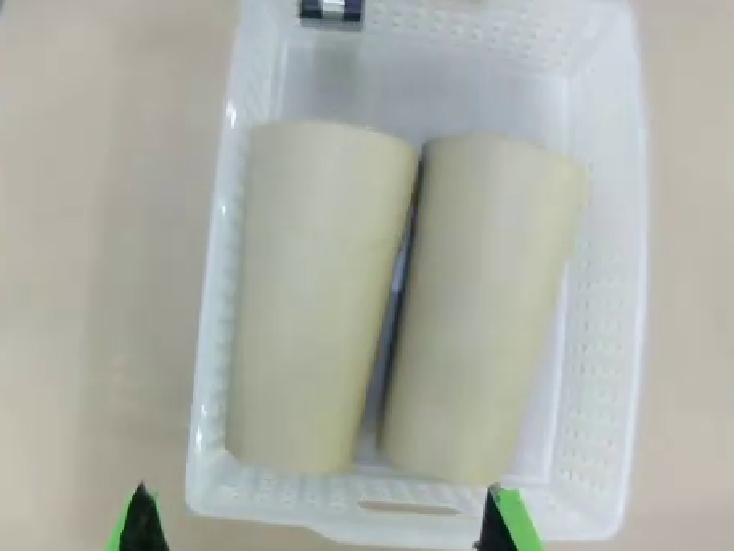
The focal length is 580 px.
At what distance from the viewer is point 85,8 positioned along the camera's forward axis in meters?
0.34

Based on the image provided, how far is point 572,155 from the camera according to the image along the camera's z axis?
35.3 centimetres

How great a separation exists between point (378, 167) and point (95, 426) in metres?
0.22

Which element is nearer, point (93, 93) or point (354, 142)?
point (354, 142)

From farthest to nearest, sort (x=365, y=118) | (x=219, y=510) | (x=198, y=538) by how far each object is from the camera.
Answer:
(x=365, y=118), (x=198, y=538), (x=219, y=510)

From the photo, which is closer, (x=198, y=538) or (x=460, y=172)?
(x=460, y=172)

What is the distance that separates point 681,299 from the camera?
1.143 ft

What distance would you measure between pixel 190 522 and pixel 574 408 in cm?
23.6

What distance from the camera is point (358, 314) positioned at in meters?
0.26

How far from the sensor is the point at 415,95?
1.149ft

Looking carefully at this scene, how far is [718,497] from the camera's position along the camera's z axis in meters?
0.33

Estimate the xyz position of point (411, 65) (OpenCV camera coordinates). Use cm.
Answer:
(2.9, -13.2, 35.0)

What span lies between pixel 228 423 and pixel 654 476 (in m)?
0.27

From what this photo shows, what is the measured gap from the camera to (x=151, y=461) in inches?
12.33

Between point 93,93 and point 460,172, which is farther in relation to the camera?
point 93,93

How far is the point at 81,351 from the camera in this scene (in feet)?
1.04

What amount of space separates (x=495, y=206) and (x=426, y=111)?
121mm

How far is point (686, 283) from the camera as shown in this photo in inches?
13.78

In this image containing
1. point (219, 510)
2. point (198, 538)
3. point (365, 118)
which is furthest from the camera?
point (365, 118)

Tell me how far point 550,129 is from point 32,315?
0.35m

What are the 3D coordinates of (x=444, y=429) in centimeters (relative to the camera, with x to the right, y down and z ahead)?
(3.6, 7.0, 26.0)

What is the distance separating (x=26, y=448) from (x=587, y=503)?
1.083 feet

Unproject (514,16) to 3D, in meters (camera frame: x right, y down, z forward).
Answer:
(0.083, -0.144, 0.297)
